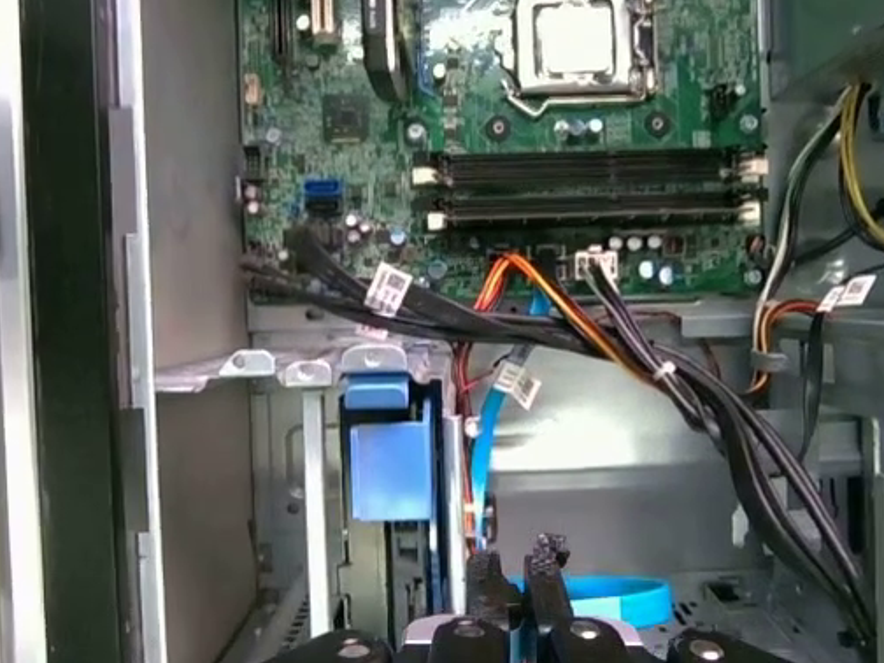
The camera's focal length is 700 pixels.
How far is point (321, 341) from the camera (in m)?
0.34
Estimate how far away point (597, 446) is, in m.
0.35
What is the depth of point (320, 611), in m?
0.19
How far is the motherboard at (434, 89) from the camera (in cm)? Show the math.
Actual size ≈ 24.1 cm
Endpoints: (242, 89), (758, 89)
Apparent size = 758 - 242 = 516 px
Depth = focal length × actual size / apparent size = 700 × 24.1 / 516 = 32.7 cm
